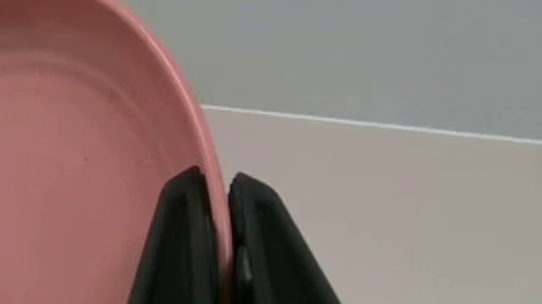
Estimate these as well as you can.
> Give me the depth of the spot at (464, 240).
Approx. 22.8 inches
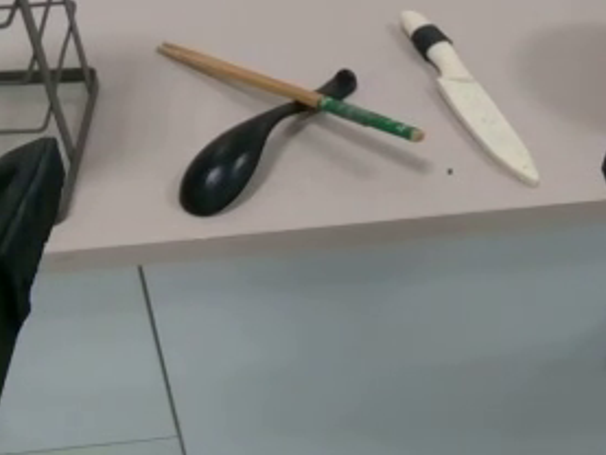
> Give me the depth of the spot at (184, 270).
Approx. 17.1 inches
